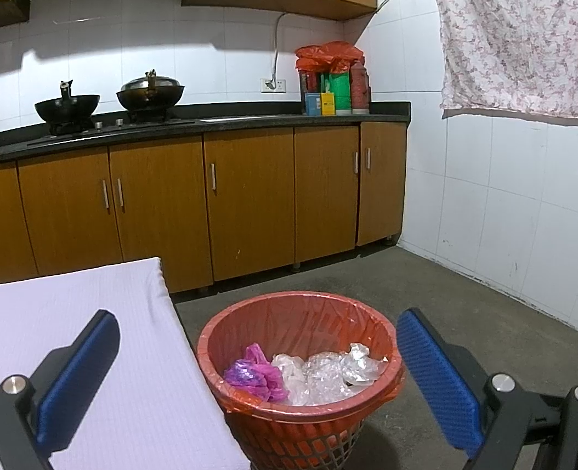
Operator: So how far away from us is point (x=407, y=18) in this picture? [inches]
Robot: Close to 61.0 in.
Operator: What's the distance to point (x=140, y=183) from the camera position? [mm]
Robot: Depth: 1202 mm.
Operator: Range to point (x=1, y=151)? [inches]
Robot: Depth: 36.3 in.
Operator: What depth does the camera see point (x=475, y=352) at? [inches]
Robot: Depth: 41.2 in.
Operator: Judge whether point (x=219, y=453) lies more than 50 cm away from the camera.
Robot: no
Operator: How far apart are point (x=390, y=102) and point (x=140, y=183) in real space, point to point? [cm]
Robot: Looks like 148.3 cm.
